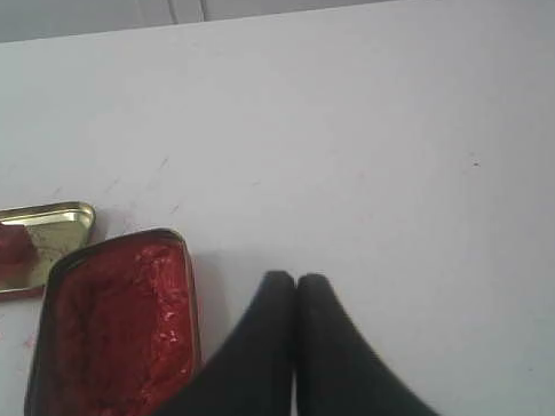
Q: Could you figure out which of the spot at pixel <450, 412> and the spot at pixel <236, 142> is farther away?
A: The spot at pixel <236, 142>.
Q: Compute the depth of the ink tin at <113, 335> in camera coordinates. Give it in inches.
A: 13.1 in.
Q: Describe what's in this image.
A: A dark gripper reaches over a mostly bare white surface, with an open tray of red material at lower left, part of a gold-colored tray holding something red beside it, and faint reddish marks on the surface.
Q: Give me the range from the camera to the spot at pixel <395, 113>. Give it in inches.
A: 18.6 in.
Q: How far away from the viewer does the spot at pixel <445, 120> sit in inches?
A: 17.8 in.
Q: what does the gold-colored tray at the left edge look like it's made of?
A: It looks like shiny metal.
